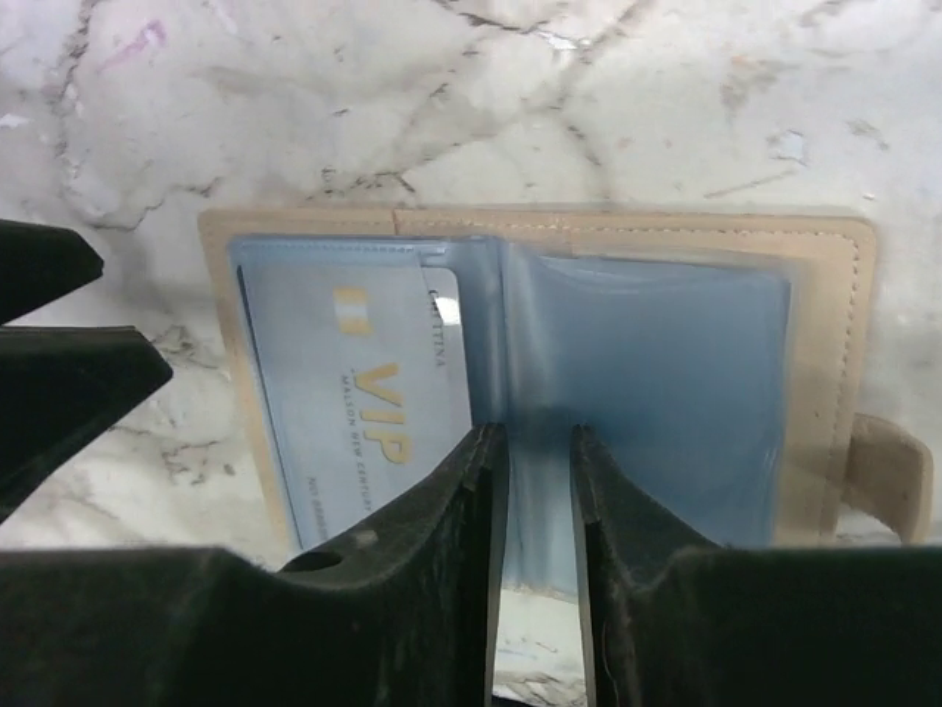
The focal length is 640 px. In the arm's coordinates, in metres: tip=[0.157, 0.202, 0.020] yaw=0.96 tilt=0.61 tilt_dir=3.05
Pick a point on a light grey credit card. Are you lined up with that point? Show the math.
Light grey credit card: pixel (355, 327)
Where the gripper would land if lowered straight down: (545, 429)
Offset right in the image ≈ -0.048 m
Offset up in the image ≈ 0.021 m
Image right, in the arm's axes = (cos(yaw), sin(yaw)) = (cos(0.96), sin(0.96)) = (0.574, 0.819)
Image up, in the arm's axes = (-sin(yaw), cos(yaw)) = (-0.819, 0.574)
Move = offset right × image right + offset up × image up = -0.048 × (0.574, 0.819) + 0.021 × (-0.819, 0.574) = (-0.045, -0.027) m
Target = tip + move = (0.157, 0.202) + (-0.045, -0.027) = (0.112, 0.175) m
Distance to move = √((-0.045)² + (-0.027)²) = 0.052 m
Lined up (within 0.02 m)? 0.052 ≥ 0.02, so no
